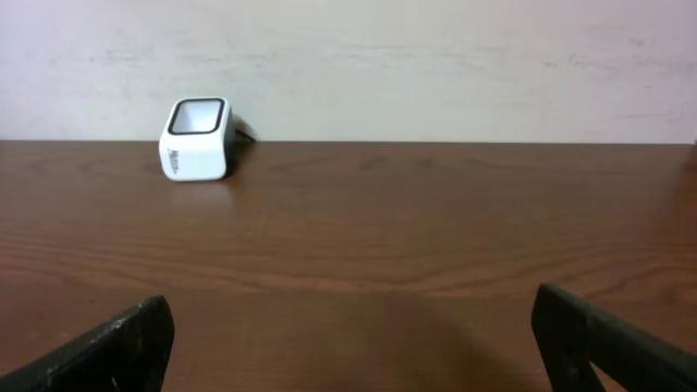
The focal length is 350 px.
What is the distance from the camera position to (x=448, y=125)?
581 millimetres

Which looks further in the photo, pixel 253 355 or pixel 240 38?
pixel 240 38

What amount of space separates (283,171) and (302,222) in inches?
5.29

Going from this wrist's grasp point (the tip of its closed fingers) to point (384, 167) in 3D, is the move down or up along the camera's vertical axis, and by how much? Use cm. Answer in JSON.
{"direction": "up", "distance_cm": 7.5}

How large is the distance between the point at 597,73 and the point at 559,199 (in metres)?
0.237

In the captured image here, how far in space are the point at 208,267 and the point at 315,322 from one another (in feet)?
0.427

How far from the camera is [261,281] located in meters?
0.331

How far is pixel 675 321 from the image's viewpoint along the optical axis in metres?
0.282

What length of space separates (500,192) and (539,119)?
198 millimetres

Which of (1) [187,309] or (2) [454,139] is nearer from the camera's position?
(1) [187,309]

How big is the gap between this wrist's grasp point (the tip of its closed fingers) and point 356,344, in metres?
0.194

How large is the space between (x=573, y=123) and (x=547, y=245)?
12.14 inches

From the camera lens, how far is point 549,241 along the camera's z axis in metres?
0.370

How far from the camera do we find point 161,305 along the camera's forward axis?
8.9 cm

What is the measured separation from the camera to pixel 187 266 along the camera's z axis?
35.2 cm

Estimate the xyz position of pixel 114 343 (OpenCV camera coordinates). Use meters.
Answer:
(-0.047, 0.031, 0.072)

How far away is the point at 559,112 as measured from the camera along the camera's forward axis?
22.03 inches

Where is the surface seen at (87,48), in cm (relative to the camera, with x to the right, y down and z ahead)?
(-40.4, -22.9, 54.9)

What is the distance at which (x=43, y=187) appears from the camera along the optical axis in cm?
49.0

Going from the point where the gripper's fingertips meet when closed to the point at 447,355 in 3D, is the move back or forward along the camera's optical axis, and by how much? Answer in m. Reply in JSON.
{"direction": "forward", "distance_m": 0.166}

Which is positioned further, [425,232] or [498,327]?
[425,232]

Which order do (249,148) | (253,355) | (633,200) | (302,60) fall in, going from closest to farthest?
(253,355), (633,200), (302,60), (249,148)

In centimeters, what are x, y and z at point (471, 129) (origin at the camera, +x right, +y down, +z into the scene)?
(20.8, -10.8, 58.3)

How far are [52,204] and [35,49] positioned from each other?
0.287 m

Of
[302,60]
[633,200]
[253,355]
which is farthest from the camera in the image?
[302,60]

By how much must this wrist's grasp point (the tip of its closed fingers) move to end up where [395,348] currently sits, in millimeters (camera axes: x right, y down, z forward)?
(39, 82, 172)

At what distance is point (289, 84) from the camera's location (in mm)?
559
